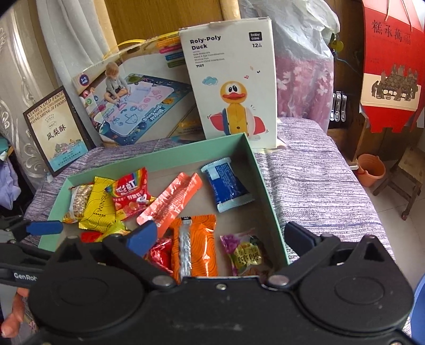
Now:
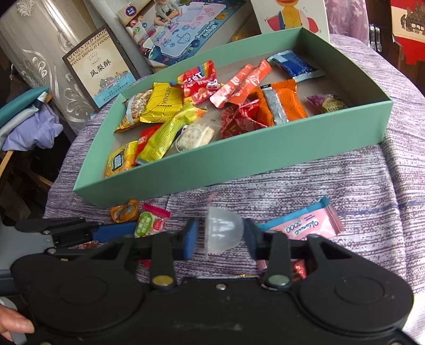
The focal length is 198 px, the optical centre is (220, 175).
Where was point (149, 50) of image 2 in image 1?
[100, 125]
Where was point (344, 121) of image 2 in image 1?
hidden
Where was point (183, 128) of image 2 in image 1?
hidden
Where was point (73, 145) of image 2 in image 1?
[30, 209]
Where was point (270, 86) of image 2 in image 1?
[190, 219]
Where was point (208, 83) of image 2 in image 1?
[138, 199]
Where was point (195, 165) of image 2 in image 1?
hidden
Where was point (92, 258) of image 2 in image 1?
on the gripper
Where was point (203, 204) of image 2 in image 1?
hidden
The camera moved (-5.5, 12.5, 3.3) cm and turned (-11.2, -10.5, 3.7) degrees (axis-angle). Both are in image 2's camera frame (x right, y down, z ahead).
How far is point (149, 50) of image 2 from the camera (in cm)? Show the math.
Match in image 1: (100, 125)
Lens distortion: too large to triangulate
Estimated depth ≈ 41.3 cm
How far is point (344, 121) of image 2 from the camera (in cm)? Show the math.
Match in image 1: hidden, so can't triangulate
Estimated depth ≈ 13.7 cm
